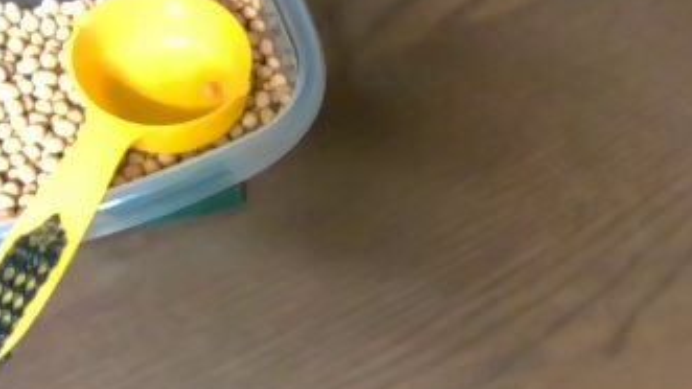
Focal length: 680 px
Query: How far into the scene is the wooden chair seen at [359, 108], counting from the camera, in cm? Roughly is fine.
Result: Not in view.
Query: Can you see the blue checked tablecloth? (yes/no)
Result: No.
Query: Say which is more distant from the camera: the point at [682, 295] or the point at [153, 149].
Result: The point at [682, 295].
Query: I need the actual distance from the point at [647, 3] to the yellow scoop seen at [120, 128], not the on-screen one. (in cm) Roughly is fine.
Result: About 28 centimetres.
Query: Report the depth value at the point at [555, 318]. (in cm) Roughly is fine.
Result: About 30 centimetres.
